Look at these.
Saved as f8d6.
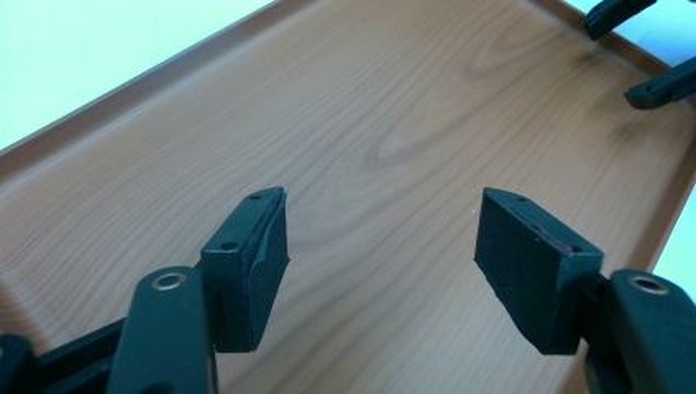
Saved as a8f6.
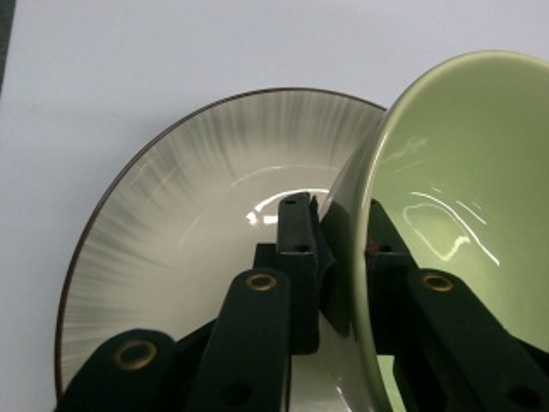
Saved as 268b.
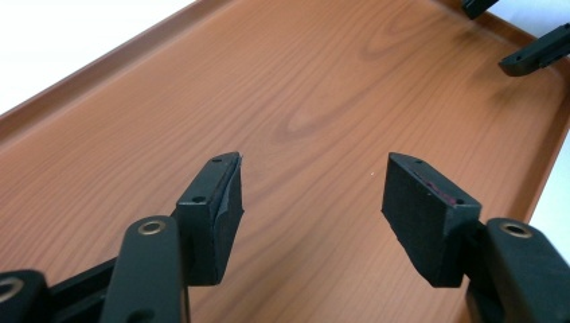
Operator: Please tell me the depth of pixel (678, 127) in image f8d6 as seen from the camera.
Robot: ~242 mm
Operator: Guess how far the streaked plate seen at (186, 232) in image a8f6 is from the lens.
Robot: ~147 mm
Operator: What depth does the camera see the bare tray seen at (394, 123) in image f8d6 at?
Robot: ~213 mm
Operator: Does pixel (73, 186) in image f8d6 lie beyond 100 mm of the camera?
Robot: Yes
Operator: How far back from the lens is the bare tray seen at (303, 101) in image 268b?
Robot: ~202 mm
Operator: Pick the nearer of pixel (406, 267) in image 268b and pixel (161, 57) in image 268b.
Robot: Pixel (406, 267) in image 268b
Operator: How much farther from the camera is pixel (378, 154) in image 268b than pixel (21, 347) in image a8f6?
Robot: 59 mm
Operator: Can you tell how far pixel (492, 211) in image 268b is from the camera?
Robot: ~179 mm
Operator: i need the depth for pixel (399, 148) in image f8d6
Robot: ~206 mm
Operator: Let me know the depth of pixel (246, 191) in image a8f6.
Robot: ~160 mm
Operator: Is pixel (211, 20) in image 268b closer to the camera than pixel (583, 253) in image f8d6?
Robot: No
